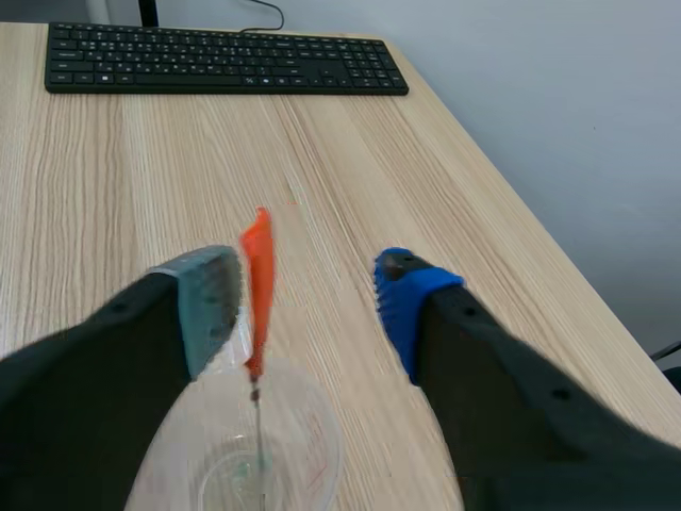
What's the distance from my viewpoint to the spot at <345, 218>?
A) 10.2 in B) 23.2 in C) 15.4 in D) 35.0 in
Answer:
C)
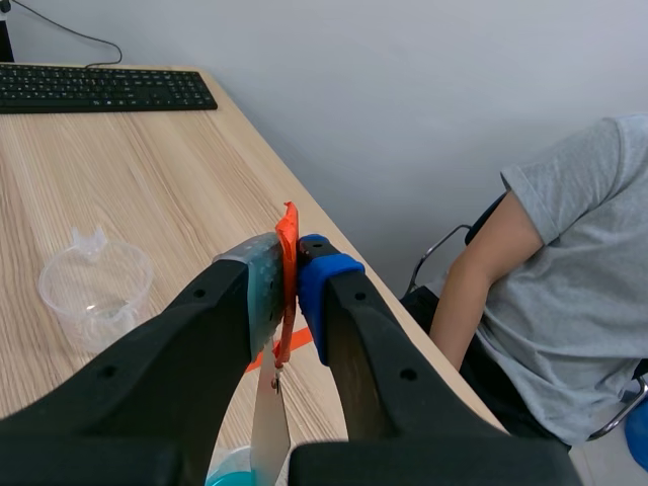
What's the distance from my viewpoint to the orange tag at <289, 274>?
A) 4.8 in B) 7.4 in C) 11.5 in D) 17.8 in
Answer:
A)
